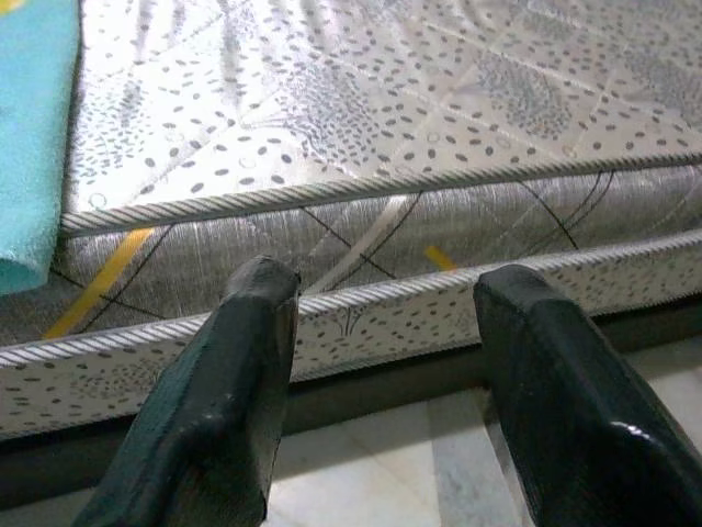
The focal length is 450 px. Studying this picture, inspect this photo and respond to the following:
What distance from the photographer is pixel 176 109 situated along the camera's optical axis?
0.960ft

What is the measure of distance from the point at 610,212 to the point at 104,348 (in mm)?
346

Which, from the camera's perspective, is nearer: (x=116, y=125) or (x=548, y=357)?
(x=548, y=357)

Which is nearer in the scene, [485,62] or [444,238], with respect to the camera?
[444,238]

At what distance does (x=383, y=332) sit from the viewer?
35.9 centimetres

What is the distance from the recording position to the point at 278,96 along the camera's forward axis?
312 millimetres

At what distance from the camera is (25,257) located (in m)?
0.204

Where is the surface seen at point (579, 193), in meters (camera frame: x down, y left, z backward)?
(-0.045, -0.156, -0.305)

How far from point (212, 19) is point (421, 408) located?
20.84 inches

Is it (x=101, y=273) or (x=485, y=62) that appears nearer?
(x=101, y=273)

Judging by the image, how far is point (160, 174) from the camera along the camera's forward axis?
259 mm

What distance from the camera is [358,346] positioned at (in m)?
0.371

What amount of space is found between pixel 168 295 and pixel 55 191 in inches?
3.05

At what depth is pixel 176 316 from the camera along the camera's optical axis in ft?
0.870

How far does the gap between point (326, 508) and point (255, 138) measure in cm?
46.2

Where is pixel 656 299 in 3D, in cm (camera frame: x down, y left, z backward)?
(4.3, -33.0, -48.4)

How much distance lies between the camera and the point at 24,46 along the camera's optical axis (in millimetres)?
306

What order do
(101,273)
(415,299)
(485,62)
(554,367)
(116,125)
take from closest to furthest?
1. (554,367)
2. (101,273)
3. (116,125)
4. (415,299)
5. (485,62)

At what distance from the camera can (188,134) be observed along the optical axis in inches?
11.02

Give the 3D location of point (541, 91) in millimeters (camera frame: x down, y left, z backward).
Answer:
(-132, -149, -351)

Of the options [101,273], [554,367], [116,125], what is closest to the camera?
[554,367]

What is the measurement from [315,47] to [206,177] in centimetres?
15.9

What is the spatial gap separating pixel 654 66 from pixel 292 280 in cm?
44.7
